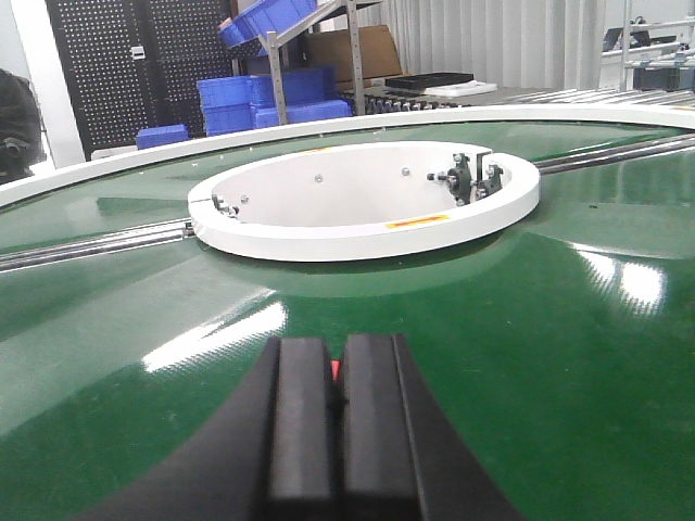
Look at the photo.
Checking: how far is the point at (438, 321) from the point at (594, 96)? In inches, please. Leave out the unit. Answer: 78.9
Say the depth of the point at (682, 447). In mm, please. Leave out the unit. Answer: 329
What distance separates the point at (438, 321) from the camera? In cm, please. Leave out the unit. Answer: 50.9
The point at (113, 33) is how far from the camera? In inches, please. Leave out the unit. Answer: 165.0
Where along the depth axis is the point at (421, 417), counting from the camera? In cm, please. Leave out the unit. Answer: 9.5
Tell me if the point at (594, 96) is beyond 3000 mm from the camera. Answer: no
